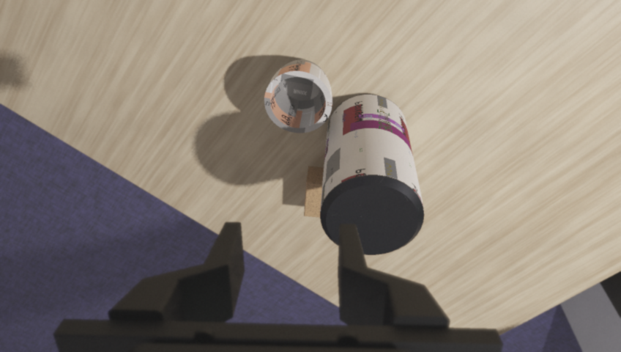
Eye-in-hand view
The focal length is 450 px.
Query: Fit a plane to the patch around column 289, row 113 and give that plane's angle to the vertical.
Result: 7 deg
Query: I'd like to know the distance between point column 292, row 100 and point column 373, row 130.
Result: 8.3 cm
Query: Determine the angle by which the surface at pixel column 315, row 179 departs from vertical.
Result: 1 deg
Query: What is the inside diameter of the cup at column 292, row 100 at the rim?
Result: 4.1 cm
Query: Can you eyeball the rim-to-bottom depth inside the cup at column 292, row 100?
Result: 3.6 cm
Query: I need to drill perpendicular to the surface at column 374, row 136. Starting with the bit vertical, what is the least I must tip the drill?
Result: 90 deg
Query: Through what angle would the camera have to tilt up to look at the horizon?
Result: 55 deg
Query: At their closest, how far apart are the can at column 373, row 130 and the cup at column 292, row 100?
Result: 1.0 cm
